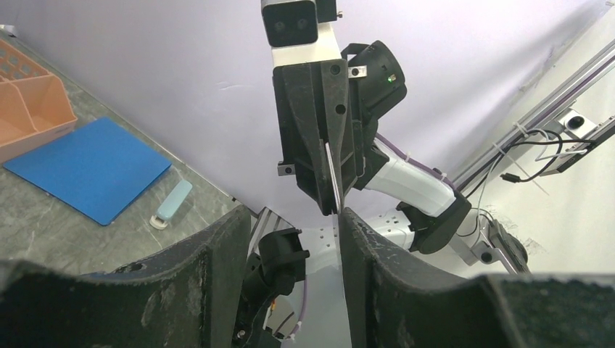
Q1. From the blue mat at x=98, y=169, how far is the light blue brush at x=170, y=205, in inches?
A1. 5.4 in

